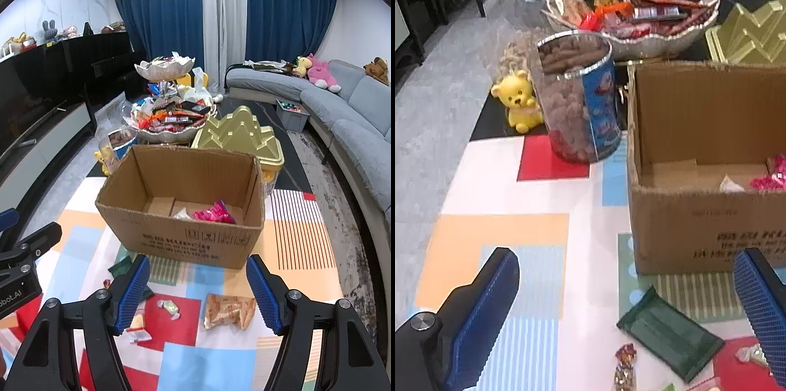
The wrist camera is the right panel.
Input: Could you check which is nearer to the camera, the heaped bowl at (x=630, y=14) or the snack tub at (x=580, y=96)?
Output: snack tub
Input: What is the depth value of the green packet at (x=668, y=330), in millimeters?
Output: 300
Input: how far apart the heaped bowl at (x=630, y=14) and the patterned mat at (x=539, y=285)
Give it in millimeters.
Output: 388
Input: Kindly provide the distance between the gold tray at (x=779, y=34) and the yellow bear at (x=517, y=101). Give it in millimeters.
Output: 356
Input: Estimate how far from the lens the patterned mat at (x=539, y=285) is. Give it in millimeters.
Output: 357
